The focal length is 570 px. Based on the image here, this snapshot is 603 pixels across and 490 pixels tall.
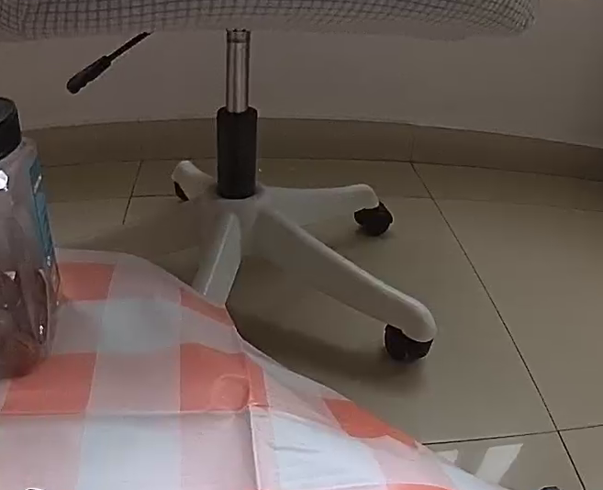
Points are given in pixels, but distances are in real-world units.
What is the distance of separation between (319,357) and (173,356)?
0.398 metres

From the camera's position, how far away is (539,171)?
1.311m

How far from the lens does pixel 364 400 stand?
669 mm

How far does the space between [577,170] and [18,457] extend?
1381mm

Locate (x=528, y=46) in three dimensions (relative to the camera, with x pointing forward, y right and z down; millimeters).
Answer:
(1156, 504, -465)

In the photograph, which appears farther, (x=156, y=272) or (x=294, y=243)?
(x=294, y=243)

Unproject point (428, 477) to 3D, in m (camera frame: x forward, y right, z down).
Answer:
(0.298, 0.073, 0.131)

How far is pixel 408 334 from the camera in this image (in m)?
0.693

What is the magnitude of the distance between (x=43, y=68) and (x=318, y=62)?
0.572 metres

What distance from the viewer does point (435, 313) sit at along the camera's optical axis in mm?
824

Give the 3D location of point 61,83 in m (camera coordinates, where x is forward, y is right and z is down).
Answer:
(1.088, -0.496, -0.355)

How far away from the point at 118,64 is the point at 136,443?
98.1cm

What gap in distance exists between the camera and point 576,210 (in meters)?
1.172

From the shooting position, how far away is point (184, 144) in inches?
47.32

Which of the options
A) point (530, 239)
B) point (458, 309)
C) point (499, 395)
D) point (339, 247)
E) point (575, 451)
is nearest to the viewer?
point (575, 451)

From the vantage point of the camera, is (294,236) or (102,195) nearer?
(294,236)

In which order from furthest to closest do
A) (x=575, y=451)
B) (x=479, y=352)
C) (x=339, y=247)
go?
(x=339, y=247) > (x=479, y=352) > (x=575, y=451)

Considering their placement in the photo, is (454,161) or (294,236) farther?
(454,161)

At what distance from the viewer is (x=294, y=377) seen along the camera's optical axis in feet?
1.293

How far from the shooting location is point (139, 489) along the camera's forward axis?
0.265 m

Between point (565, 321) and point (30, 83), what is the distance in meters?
1.122

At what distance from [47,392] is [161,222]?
44.4 cm

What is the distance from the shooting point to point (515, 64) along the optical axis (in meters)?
1.179
